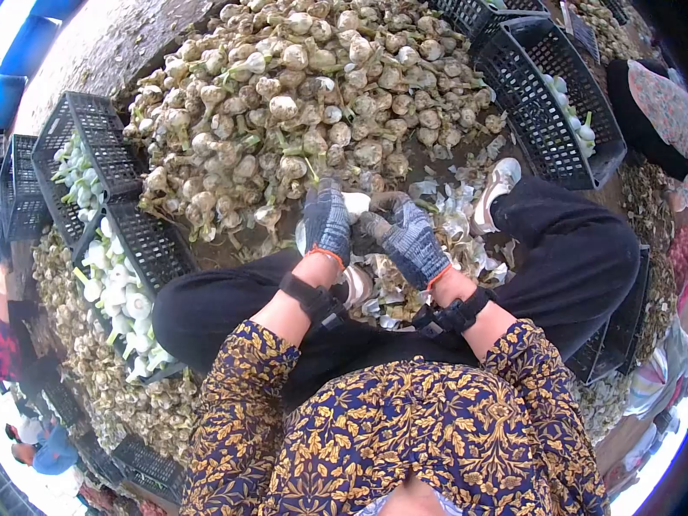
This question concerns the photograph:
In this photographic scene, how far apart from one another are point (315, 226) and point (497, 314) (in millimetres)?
239

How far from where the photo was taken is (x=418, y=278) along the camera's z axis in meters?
0.289

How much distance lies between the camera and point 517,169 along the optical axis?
56.9 cm

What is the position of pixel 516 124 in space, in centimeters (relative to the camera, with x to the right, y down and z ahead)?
(49.3, -36.6, 55.5)

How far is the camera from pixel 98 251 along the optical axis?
17.84 inches

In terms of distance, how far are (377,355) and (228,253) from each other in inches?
19.47

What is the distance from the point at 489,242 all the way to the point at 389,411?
61.7 cm

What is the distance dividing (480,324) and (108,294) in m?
0.765

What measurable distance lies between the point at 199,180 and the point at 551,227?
2.430ft

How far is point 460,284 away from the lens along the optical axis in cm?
27.3

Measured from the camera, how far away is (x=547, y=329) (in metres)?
0.261

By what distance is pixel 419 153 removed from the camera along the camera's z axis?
0.603 metres

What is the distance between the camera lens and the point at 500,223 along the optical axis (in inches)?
19.81

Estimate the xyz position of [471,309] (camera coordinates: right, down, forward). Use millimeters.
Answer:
(143, 57, 269)

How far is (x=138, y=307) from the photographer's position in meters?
0.465

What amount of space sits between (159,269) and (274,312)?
17.45 inches

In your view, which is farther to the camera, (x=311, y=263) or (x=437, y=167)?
(x=437, y=167)

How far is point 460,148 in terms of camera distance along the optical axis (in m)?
0.594

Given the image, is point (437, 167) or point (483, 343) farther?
point (437, 167)

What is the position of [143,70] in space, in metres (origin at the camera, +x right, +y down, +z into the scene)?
(-0.647, -0.634, 0.514)
